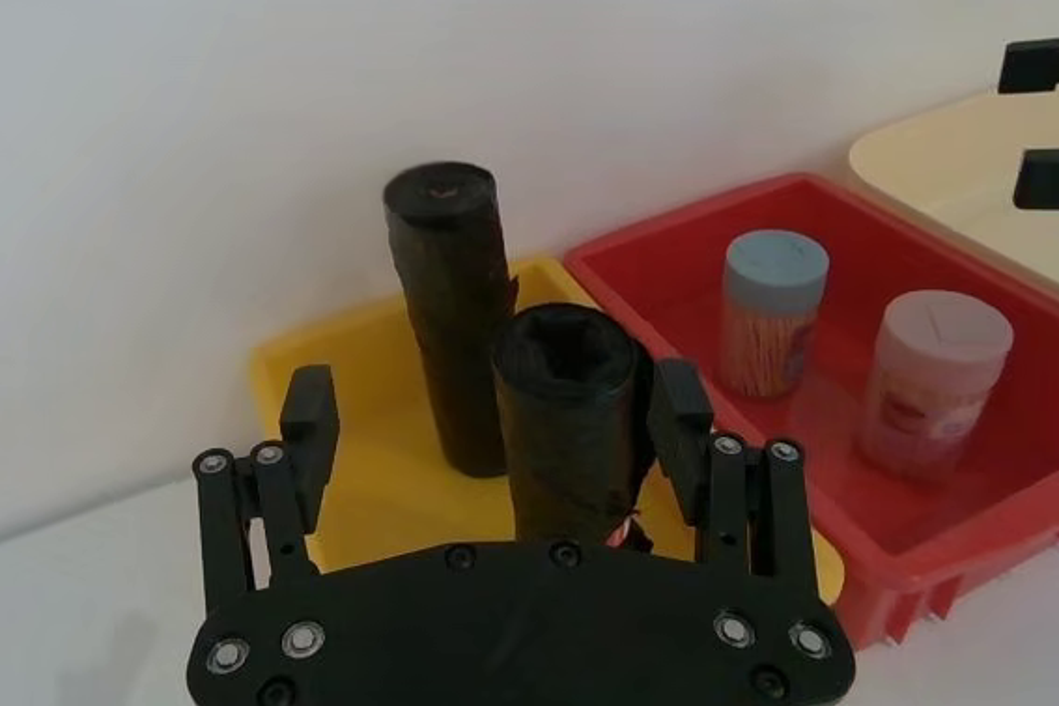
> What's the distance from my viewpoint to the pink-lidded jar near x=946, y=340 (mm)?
316 millimetres.
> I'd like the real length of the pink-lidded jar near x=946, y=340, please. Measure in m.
0.091 metres.
